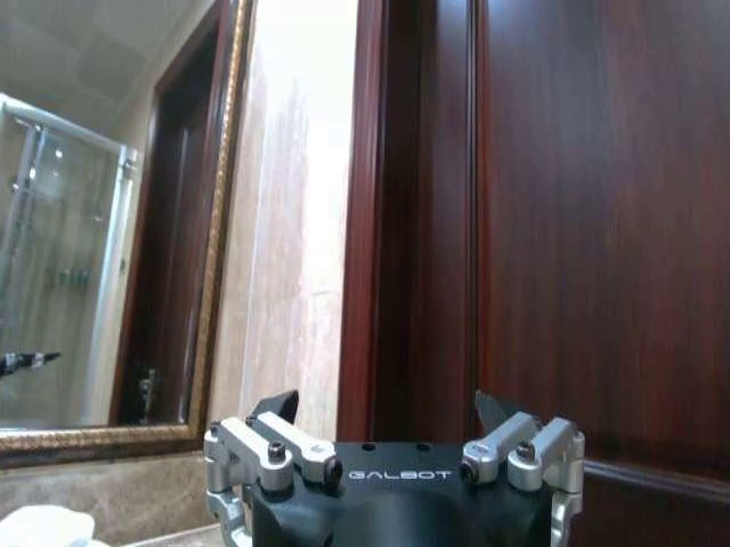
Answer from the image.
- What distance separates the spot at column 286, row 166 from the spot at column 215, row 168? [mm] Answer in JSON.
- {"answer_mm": 177}
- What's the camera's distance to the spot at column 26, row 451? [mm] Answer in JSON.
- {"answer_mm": 624}
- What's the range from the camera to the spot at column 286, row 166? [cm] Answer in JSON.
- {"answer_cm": 94.9}
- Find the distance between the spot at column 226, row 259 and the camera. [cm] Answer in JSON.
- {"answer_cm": 93.2}
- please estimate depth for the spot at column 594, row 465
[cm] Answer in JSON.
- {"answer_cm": 47.3}
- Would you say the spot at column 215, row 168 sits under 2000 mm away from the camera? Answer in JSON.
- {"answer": true}
